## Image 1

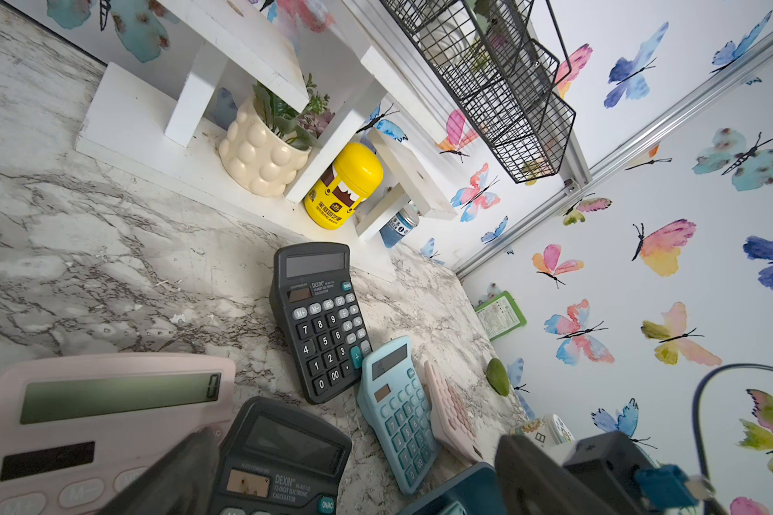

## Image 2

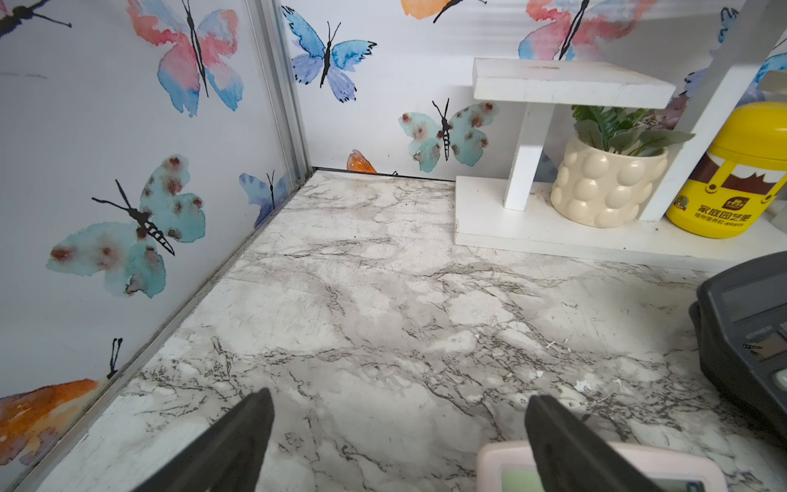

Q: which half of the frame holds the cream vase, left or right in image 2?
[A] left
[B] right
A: [B] right
